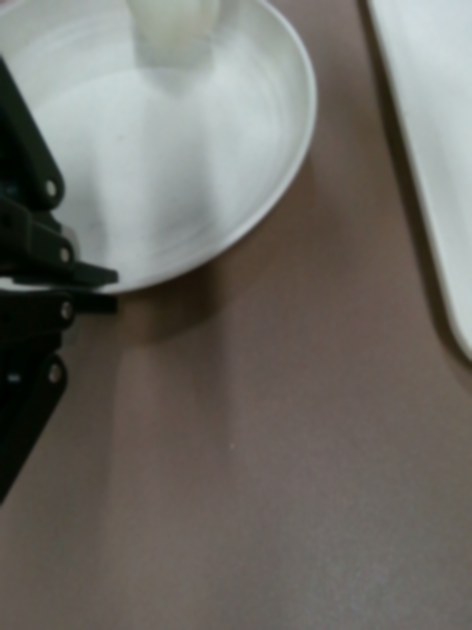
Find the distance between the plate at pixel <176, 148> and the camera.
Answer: Roughly 189 mm.
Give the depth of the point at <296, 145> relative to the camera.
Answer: Roughly 168 mm.
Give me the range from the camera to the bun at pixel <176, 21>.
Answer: Roughly 188 mm.
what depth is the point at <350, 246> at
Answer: Roughly 167 mm.
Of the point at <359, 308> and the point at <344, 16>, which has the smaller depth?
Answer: The point at <359, 308>.
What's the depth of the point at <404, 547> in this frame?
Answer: Roughly 127 mm.
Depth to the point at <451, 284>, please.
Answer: Roughly 151 mm.
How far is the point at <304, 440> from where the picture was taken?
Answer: Roughly 142 mm.
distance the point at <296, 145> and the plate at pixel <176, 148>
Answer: Roughly 61 mm.
